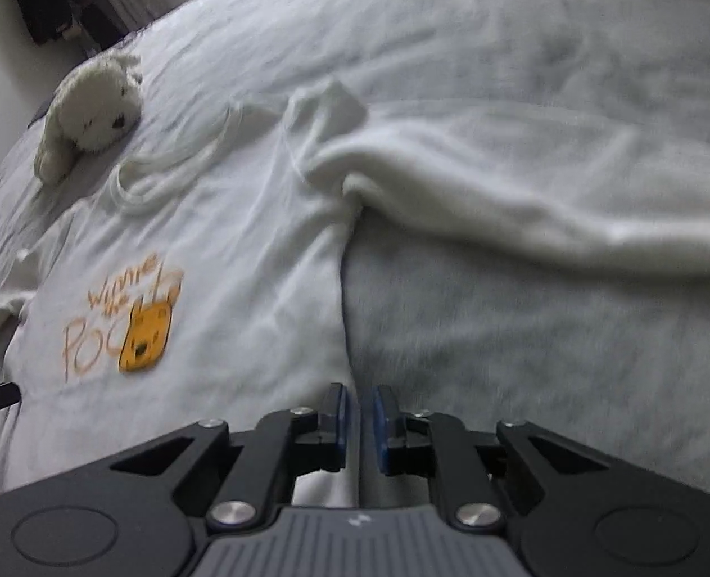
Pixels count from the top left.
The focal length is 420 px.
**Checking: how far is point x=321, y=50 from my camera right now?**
15.2 inches.

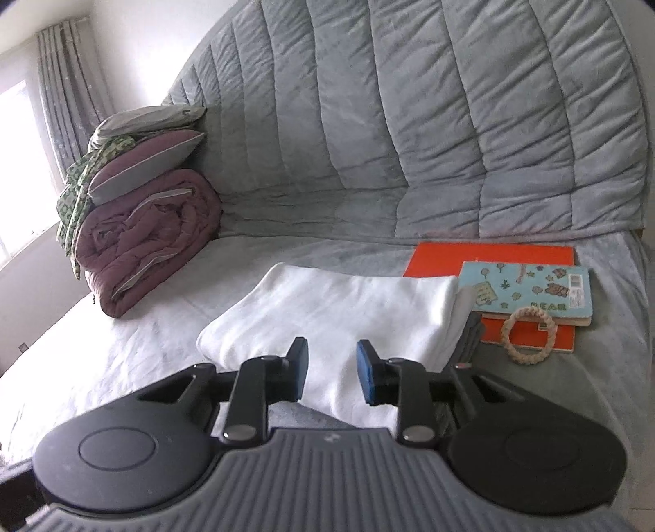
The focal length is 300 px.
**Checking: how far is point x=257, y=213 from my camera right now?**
31.0 inches.

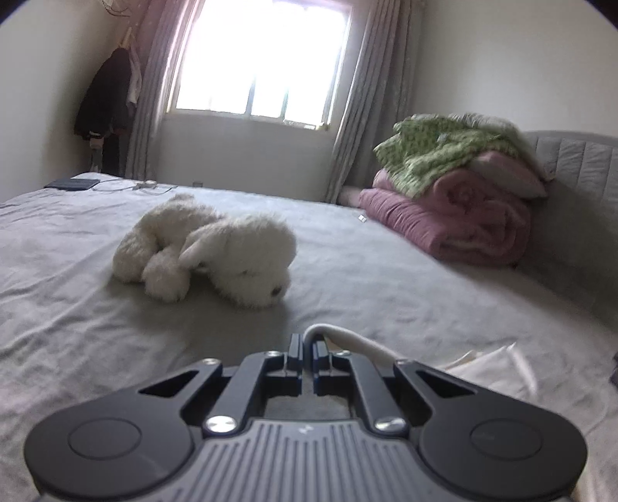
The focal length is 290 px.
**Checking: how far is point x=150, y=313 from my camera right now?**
11.9 inches.

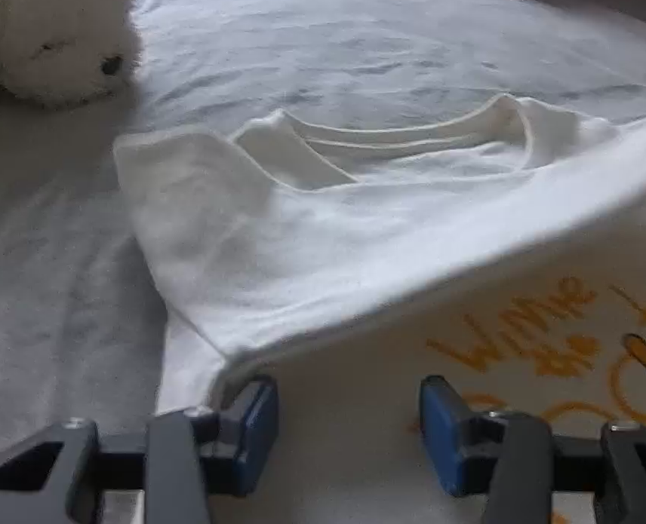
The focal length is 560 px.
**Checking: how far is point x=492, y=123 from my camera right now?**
12.8 inches.

